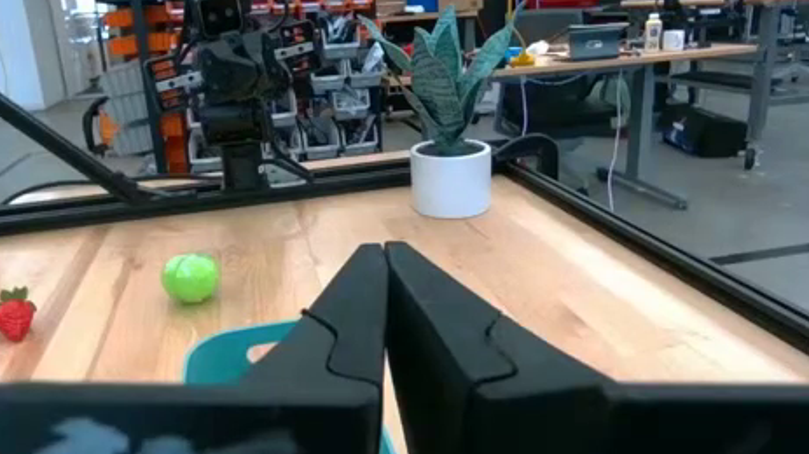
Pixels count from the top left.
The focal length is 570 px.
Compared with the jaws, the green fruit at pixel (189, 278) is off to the left.
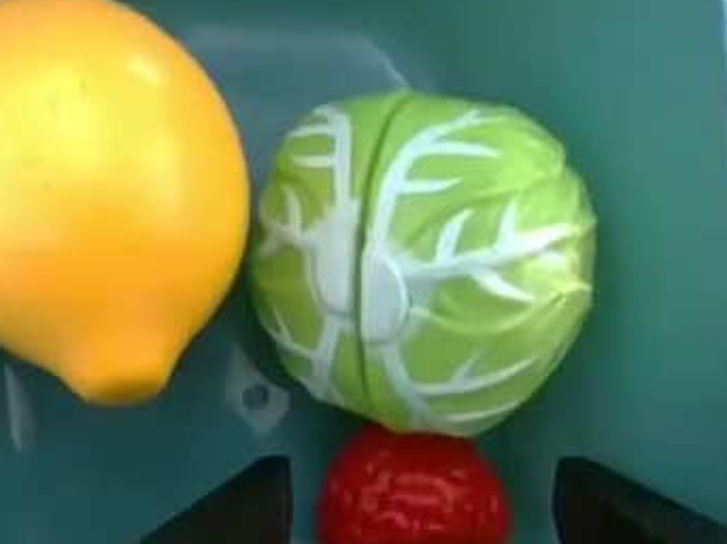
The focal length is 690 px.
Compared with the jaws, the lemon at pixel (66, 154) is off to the left.
